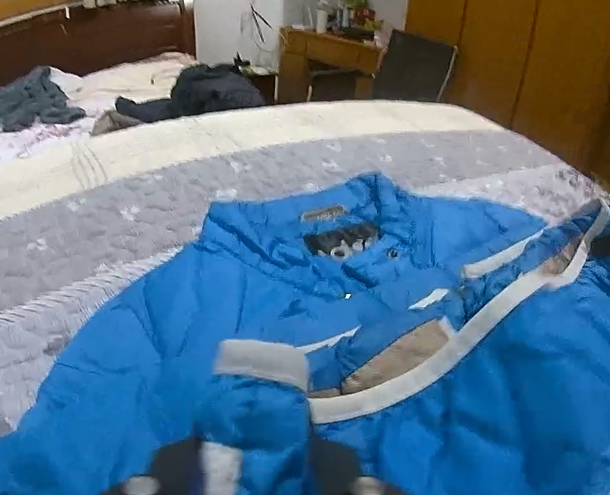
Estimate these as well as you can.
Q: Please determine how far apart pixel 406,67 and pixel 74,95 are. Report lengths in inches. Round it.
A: approximately 67 in
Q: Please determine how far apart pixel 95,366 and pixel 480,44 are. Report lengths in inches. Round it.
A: approximately 76 in
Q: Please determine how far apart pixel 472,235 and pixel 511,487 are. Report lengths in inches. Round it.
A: approximately 10 in
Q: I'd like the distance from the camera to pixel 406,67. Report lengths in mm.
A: approximately 1825 mm
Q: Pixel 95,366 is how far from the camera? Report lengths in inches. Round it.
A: approximately 7 in
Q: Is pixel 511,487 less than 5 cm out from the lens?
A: no
